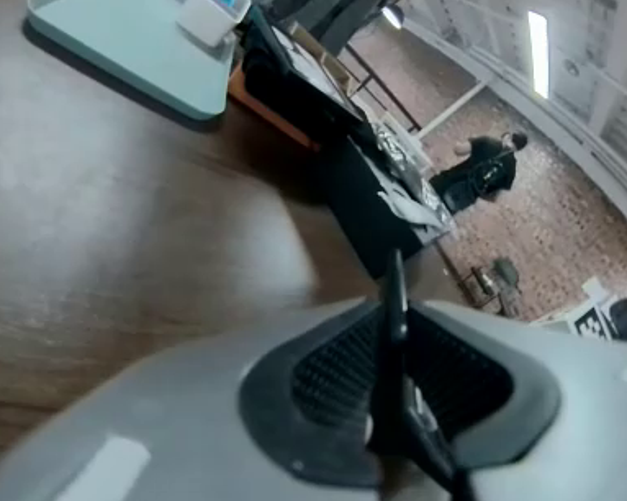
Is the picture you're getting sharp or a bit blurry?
A bit blurry.
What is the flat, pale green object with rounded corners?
It looks like a tray.
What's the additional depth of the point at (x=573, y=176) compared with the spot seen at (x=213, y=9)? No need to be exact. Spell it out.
Six feet
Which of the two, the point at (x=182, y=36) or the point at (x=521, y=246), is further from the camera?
The point at (x=521, y=246)
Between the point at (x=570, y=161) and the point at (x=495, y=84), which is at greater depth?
The point at (x=495, y=84)
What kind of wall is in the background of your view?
The background wall looks like reddish-brown brick.
